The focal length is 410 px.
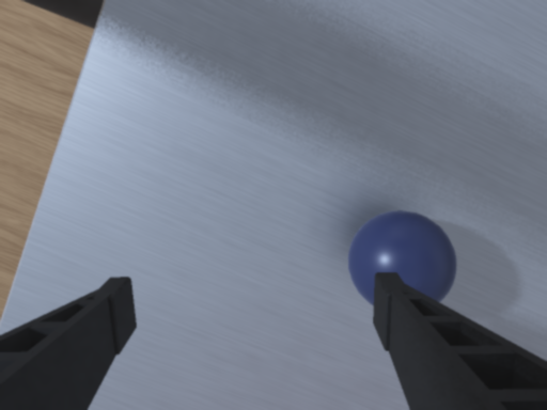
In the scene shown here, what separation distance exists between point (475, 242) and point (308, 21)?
0.636 ft

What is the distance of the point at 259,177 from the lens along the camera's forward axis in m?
0.285

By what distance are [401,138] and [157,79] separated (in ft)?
0.546

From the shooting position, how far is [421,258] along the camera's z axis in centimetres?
23.4

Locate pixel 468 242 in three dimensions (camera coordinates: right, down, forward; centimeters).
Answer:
(14.1, 2.8, 29.9)

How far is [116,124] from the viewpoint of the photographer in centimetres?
27.5

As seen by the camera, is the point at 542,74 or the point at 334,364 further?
the point at 334,364

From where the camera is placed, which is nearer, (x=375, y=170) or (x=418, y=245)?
(x=418, y=245)

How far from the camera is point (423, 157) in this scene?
0.283 m

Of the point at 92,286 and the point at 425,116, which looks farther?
the point at 92,286

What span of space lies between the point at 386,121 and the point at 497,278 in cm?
14.6

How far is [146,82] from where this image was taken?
0.269 m

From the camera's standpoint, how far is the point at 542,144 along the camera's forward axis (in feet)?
0.924

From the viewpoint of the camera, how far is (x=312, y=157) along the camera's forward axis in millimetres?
282

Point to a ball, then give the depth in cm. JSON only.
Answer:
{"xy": [403, 254], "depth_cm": 23.5}

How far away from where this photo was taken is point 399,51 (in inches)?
10.45

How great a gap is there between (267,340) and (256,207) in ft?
0.347

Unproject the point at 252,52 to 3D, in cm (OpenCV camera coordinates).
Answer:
(-1.3, -9.8, 26.5)
